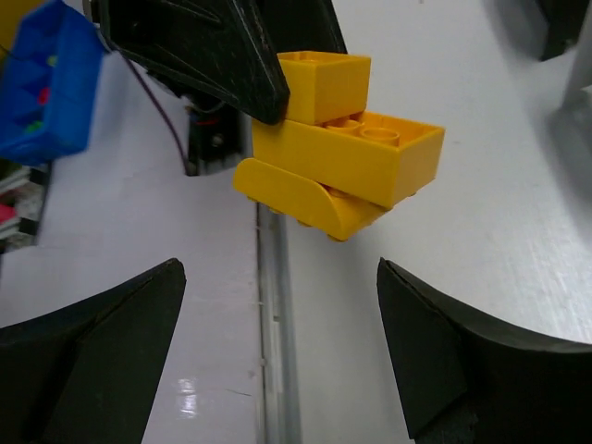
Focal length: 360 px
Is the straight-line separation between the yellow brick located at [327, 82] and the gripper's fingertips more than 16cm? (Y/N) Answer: N
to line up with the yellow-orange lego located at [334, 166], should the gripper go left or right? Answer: right
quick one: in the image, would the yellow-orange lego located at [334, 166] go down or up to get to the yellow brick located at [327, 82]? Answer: up
